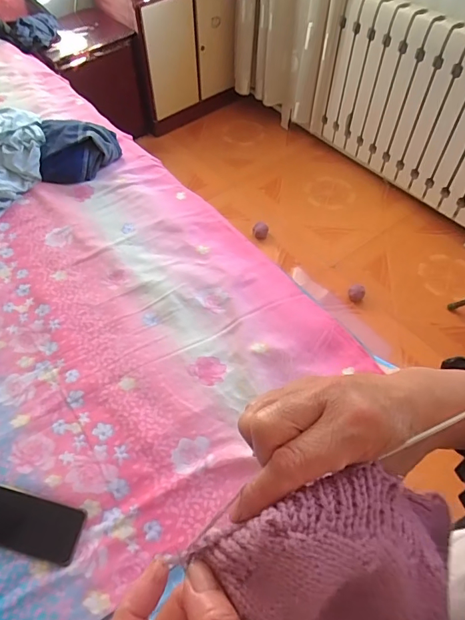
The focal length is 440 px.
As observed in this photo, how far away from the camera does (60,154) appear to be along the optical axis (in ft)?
3.762

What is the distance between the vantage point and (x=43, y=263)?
1.013 m

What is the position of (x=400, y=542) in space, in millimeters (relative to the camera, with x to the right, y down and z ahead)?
(83, 114, 229)

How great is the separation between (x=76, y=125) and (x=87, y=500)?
98.2cm

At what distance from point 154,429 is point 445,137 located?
4.521 ft

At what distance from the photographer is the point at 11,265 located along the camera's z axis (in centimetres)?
101.2

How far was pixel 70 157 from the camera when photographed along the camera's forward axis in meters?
1.152

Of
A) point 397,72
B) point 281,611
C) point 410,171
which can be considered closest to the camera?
point 281,611

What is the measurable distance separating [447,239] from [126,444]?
4.687 feet

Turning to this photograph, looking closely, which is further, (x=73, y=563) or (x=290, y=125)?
(x=290, y=125)

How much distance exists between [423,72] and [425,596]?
1.591 meters

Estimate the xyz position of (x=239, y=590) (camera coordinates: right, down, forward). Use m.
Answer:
(0.003, 0.127, 0.209)

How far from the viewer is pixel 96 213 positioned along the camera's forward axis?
1.106 meters

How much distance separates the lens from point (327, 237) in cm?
172.4

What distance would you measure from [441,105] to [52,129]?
4.075ft

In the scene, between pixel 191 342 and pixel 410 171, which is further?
pixel 410 171

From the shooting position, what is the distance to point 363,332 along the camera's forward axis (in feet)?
4.953

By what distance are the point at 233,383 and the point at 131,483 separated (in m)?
0.242

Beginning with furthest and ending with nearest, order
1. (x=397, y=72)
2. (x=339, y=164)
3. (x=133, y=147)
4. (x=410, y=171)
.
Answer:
(x=339, y=164) > (x=410, y=171) > (x=397, y=72) > (x=133, y=147)

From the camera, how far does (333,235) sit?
1.730 metres

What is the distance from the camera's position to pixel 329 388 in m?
0.234

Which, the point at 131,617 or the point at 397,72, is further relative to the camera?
the point at 397,72

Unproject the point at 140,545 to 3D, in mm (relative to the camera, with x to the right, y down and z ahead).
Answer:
(-141, 355, 688)
